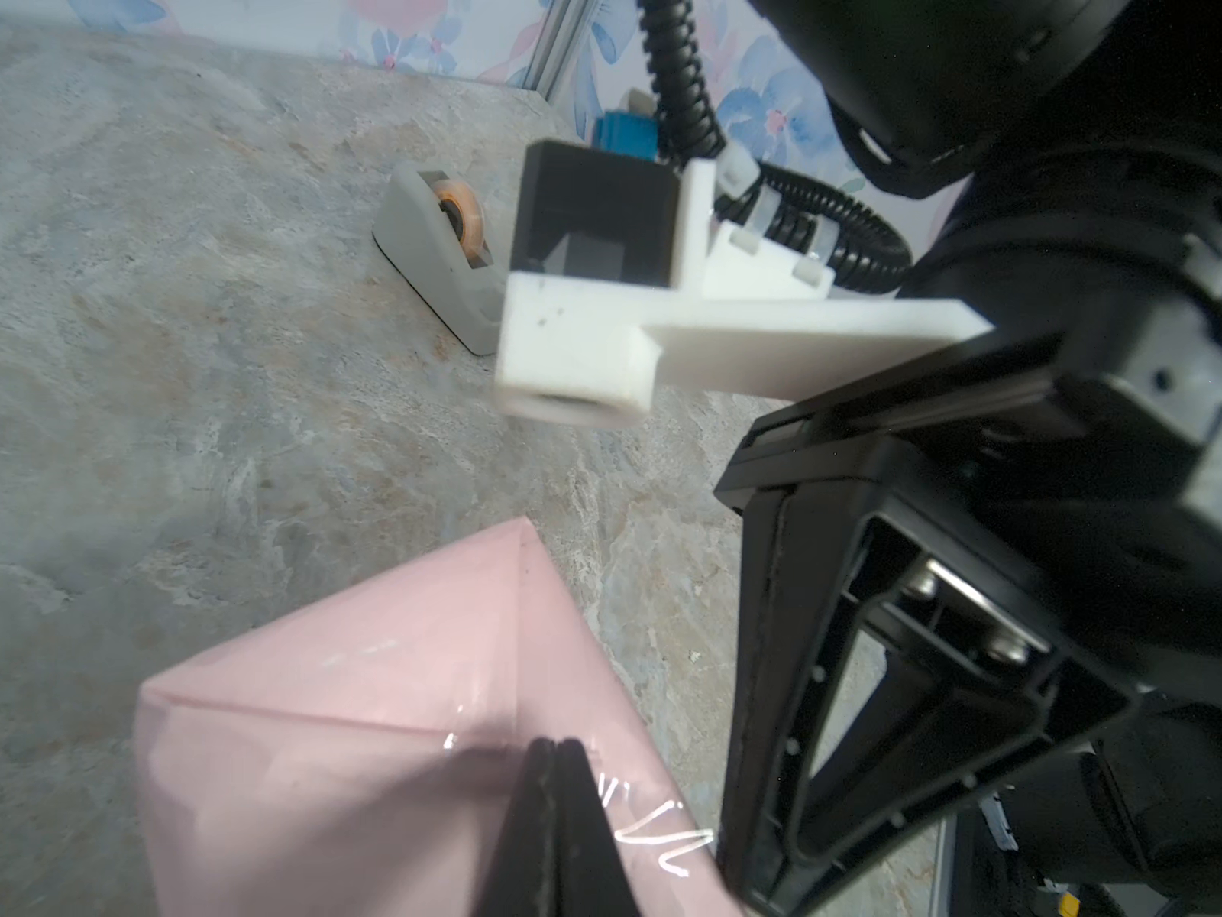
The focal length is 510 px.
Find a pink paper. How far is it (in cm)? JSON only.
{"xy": [331, 743], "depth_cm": 8.8}
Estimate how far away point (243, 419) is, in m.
0.249
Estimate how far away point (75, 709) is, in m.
0.171
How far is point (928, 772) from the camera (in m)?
0.101
